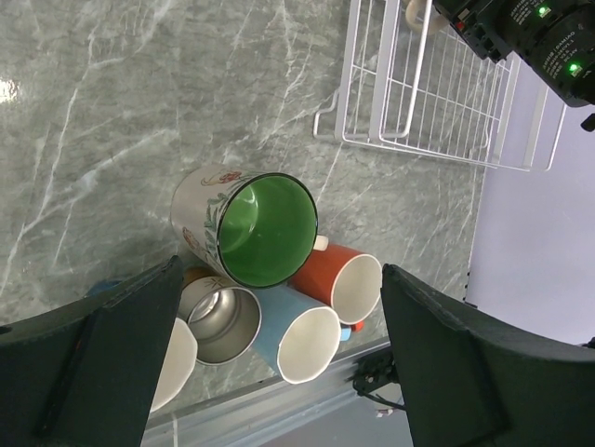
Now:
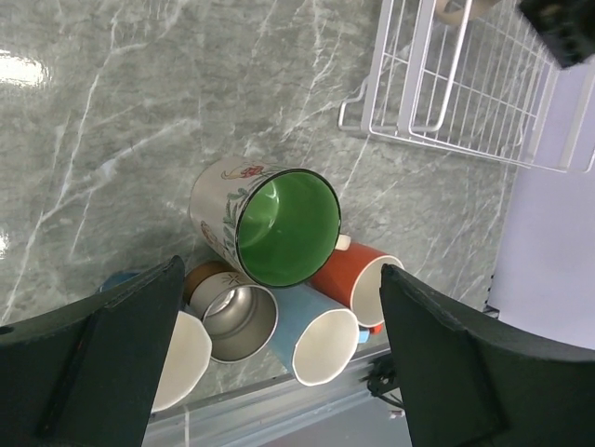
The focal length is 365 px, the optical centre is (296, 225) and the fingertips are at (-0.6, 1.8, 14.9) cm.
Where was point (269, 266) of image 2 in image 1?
[250, 268]
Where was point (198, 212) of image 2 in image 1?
[179, 219]
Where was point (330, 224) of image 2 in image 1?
[308, 226]
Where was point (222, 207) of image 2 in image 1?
[203, 212]
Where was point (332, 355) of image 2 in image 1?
[315, 352]
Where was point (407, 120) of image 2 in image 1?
[378, 126]
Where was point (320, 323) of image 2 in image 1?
[302, 322]
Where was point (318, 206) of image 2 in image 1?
[295, 208]
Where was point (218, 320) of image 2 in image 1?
[203, 325]
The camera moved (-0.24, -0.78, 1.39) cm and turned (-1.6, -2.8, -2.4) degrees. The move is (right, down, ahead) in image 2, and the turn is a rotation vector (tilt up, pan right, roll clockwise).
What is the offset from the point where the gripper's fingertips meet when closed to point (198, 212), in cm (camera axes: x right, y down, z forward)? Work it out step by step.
In image 1: (179, 219)
Lens distortion: small
With the camera's turn undone = (179, 219) rotated by (1.6, 2.8, 2.4) degrees = (199, 204)
Shift in y = 204 - 212 = -8 px, too small to triangulate
Estimated depth ≈ 33.7 cm
Right of the camera = (x - centre x) · depth / focal length = (198 - 296) · 33.7 / 365 = -9.0 cm
Down from the camera = (y - centre y) · depth / focal length = (212 - 225) · 33.7 / 365 = -1.2 cm
From the fingertips = (right, down, depth) - fingertips = (-9.0, -1.2, 33.7) - (-0.6, 1.8, 14.9) = (-8.4, -3.0, 18.8) cm
Between the fingers? no
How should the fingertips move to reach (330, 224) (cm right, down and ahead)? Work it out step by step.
In image 1: (308, 226)
Lens distortion: small
With the camera's turn undone = (308, 226) rotated by (1.6, 2.8, 2.4) degrees = (326, 217)
Shift in y = 217 - 224 = -7 px, too small to triangulate
Estimated depth ≈ 32.9 cm
Right of the camera = (x - centre x) · depth / focal length = (330 - 296) · 32.9 / 365 = 3.1 cm
Down from the camera = (y - centre y) · depth / focal length = (224 - 225) · 32.9 / 365 = -0.1 cm
From the fingertips = (right, down, depth) - fingertips = (3.1, -0.1, 32.9) - (-0.6, 1.8, 14.9) = (3.7, -1.9, 18.0) cm
Between the fingers? no
